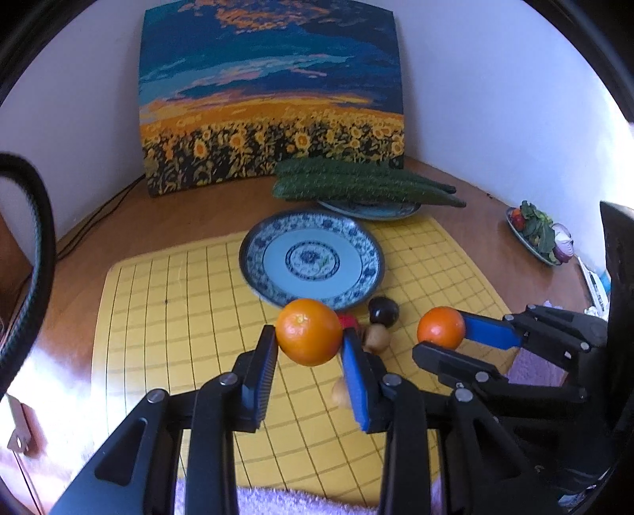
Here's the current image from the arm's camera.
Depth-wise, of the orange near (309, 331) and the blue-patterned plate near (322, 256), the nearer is the orange.
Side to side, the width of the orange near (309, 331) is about 3 cm.
